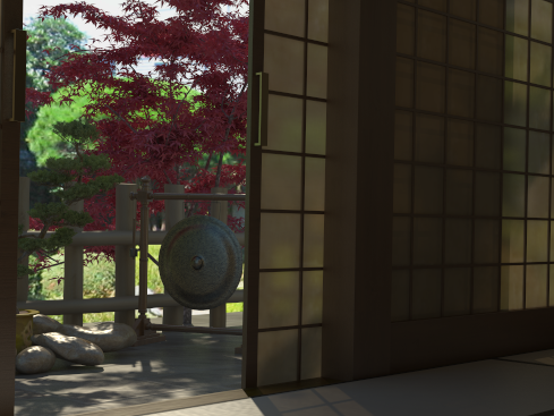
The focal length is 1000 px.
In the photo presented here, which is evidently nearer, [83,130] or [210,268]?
[83,130]

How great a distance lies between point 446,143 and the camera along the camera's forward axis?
4941mm

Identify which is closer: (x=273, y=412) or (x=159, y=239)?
(x=273, y=412)

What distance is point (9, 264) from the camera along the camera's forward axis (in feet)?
11.2

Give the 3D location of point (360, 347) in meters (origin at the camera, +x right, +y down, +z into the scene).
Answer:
(0.37, 0.61, 4.36)

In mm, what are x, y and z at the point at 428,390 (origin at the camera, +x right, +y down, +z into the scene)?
(618, 744, 4050)

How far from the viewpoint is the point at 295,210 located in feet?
14.3

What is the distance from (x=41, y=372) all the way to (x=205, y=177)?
3883mm

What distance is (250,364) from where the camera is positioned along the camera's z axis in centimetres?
418

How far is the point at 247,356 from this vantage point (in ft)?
13.7

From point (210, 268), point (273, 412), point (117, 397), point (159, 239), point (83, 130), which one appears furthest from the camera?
point (159, 239)

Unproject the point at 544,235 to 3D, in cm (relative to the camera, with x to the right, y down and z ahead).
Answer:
(152, 15, 561)

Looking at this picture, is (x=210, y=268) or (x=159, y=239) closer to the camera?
(x=210, y=268)

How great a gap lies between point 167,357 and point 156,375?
26.5 inches

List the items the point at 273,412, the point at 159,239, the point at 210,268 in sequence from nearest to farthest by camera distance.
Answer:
the point at 273,412 → the point at 210,268 → the point at 159,239

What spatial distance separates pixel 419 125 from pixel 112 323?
225cm

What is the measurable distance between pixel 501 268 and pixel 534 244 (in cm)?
36

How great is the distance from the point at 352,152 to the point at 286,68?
0.46m

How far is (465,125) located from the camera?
5.06m

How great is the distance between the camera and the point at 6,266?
3.42m

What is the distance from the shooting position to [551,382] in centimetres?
426

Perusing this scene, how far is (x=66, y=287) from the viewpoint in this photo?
21.8 ft

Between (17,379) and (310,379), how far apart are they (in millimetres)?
1523
